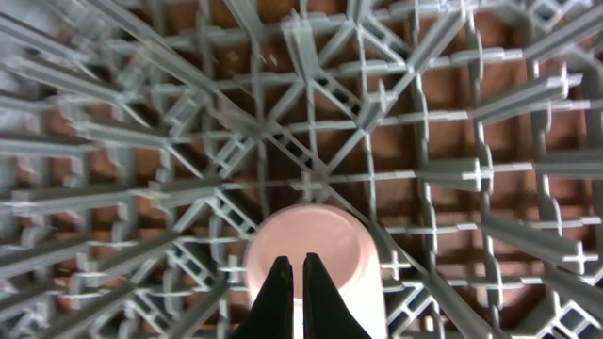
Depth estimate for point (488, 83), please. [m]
0.208

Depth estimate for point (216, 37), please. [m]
0.222

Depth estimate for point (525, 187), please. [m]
0.210

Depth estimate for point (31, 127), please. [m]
0.240

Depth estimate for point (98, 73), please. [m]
0.238

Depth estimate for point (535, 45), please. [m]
0.190

